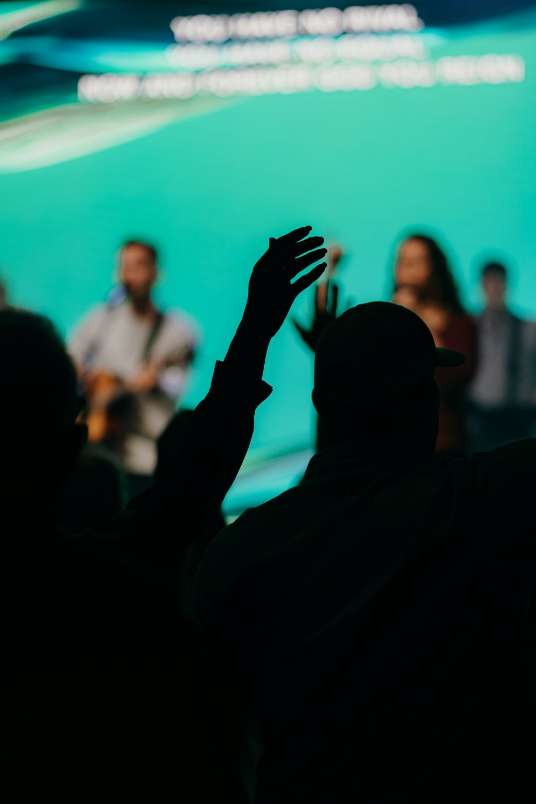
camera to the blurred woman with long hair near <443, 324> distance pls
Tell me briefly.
15.5 feet.
